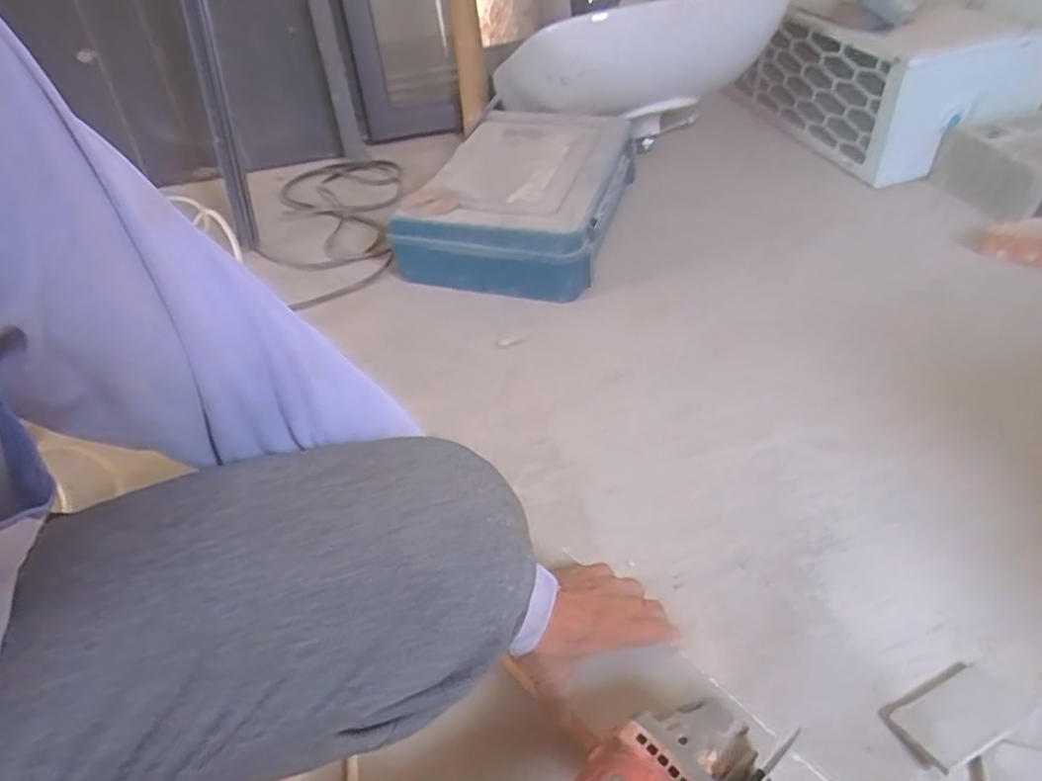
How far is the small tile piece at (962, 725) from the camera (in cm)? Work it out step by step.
Opposite edges: (908, 748), (1011, 686)
Physical size ~ 9.7 cm
Apparent size = sqrt((1011 - 908)**2 + (748 - 686)**2) = 120 px
Focal length ~ 640 px
Depth = focal length * physical size / apparent size = 640 * 9.7 / 120 = 51.7 cm
